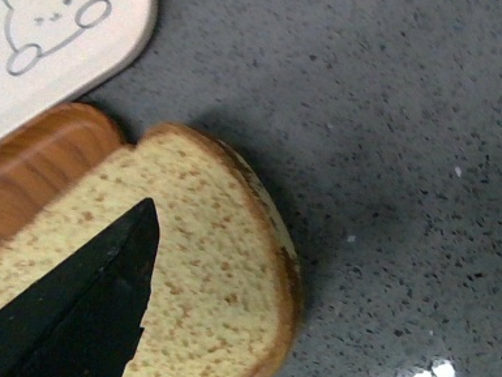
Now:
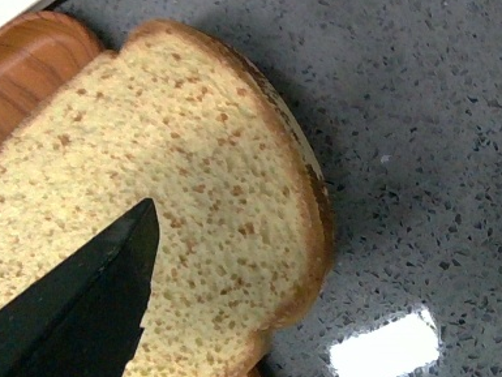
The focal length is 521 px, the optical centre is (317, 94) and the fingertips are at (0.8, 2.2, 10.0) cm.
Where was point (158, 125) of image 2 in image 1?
[164, 209]
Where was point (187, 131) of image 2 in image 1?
[187, 214]
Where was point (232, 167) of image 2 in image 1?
[222, 246]
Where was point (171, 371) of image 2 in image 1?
out of view
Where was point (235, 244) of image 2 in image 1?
[222, 310]
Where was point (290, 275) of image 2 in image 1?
[264, 338]
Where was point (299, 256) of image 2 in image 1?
[272, 322]
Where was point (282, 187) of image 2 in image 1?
[260, 264]
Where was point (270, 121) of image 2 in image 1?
[253, 211]
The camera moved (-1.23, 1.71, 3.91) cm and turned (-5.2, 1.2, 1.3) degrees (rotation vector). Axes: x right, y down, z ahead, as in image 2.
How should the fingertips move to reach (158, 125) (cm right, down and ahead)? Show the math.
Same point in image 1: (164, 209)
Lens distortion: small
Without the rotation = (164, 209) rotated by (5.2, -1.2, -1.3) degrees = (157, 164)
Shift in y = 164 − 125 = 39 px
Pixels from centre = 164 − 94 = 70 px
Depth = (focal length × move down − pixels from centre × move ahead) ÷ shift = (521 × 1.71 − 70 × 3.91) ÷ 39 = (890.91 − 273.7) ÷ 39 = 617.21 ÷ 39 = 15.8 cm
Right of the camera = (x − centre x) × depth ÷ focal length = (158 − 317) × 15.8 ÷ 521 = -4.8 cm
Down from the camera = (y − centre y) × depth ÷ focal length = (125 − 94) × 15.8 ÷ 521 = 0.9 cm
From the fingertips = (right, down, depth) − fingertips = (-4.8, 0.9, 15.8) − (0.8, 2.2, 10.0) = (-5.6, -1.3, 5.8) cm
Between the fingers? no
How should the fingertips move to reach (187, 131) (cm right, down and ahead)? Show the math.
Same point in image 1: (187, 214)
Lens distortion: small
Without the rotation = (187, 214) rotated by (5.2, -1.2, -1.3) degrees = (180, 169)
Shift in y = 169 − 131 = 38 px
Pixels from centre = 169 − 94 = 75 px
Depth = (focal length × move down − pixels from centre × move ahead) ÷ shift = (521 × 1.71 − 75 × 3.91) ÷ 38 = (890.91 − 293.25) ÷ 38 = 597.66 ÷ 38 = 15.7 cm
Right of the camera = (x − centre x) × depth ÷ focal length = (187 − 317) × 15.7 ÷ 521 = -3.9 cm
Down from the camera = (y − centre y) × depth ÷ focal length = (131 − 94) × 15.7 ÷ 521 = 1.1 cm
From the fingertips = (right, down, depth) − fingertips = (-3.9, 1.1, 15.7) − (0.8, 2.2, 10.0) = (-4.7, -1.1, 5.7) cm
Between the fingers? no
